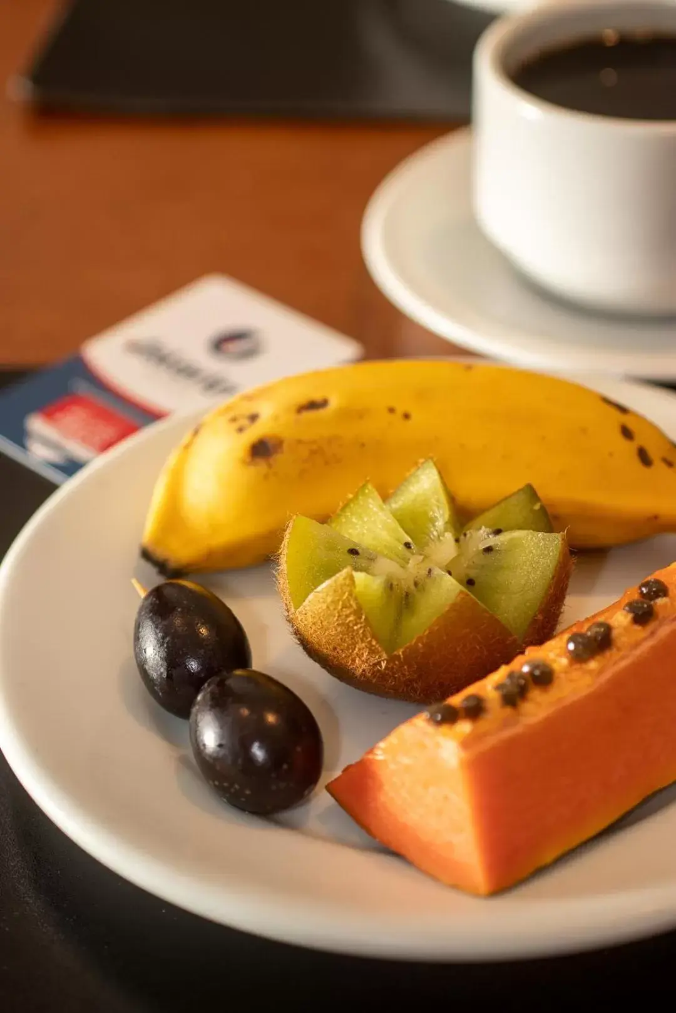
**Question:** What's the distance to the dark purple grape near (255,741) from the camera position? Use centimetres.
**Answer:** The camera is 29.2 cm from the dark purple grape near (255,741).

**Question:** From this vantage point, how far off is the kiwi half? Use centimetres.
**Answer:** 32.3 cm.

**Question:** Looking at this photo, is the point at (516,426) farther from the camera than the point at (638,85)?
**Answer:** No.

**Question:** Guess how far the point at (415,835) is from the lens. Use centimetres.
**Answer:** Estimated at 28.6 cm.

**Question:** Estimate how far from the lens the point at (462,800) is. Use centimetres.
**Answer:** Close to 28.3 cm.

